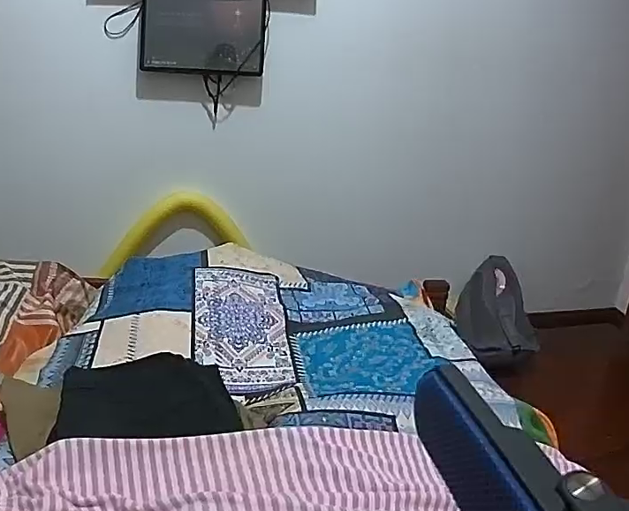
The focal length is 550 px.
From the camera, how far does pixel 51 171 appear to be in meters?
1.647

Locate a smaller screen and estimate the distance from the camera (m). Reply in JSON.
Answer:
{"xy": [205, 27], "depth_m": 1.543}

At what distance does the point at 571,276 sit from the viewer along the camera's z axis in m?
2.304

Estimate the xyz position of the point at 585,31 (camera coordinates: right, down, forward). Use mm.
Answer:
(1177, -872, 1921)

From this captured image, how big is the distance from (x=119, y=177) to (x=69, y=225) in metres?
0.248

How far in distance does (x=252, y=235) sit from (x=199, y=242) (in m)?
0.187

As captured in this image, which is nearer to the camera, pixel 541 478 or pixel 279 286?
pixel 541 478

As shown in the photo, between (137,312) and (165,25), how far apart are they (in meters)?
1.004

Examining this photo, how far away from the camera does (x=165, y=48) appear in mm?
1540

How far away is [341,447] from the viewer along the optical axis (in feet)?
1.968

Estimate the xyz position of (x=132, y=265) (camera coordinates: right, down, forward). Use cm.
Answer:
(-39.2, 2.3, 112.9)

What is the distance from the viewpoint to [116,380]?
69.5 centimetres

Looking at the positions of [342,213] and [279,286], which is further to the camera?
[342,213]

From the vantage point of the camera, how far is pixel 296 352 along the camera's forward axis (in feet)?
3.041

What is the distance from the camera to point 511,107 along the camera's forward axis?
195.0 cm

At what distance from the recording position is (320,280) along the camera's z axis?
115.0 centimetres

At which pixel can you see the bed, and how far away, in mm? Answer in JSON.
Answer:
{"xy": [364, 345], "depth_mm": 919}

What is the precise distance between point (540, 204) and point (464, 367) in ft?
4.873

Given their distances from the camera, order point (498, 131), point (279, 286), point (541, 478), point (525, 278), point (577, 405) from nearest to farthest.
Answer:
point (541, 478)
point (279, 286)
point (577, 405)
point (498, 131)
point (525, 278)
